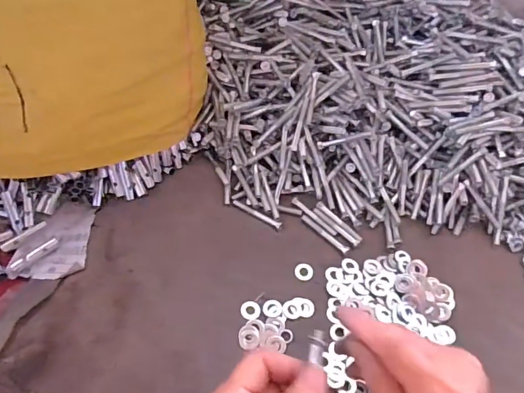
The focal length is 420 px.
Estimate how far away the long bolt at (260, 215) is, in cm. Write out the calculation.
Opposite edges: (231, 202), (280, 227)
Physical size ≈ 5.4 cm
Size in the image = sqrt((280 - 231)^2 + (227 - 202)^2) = 55 px
Depth = focal length * physical size / size in the image = 420 * 5.4 / 55 = 41.2 cm
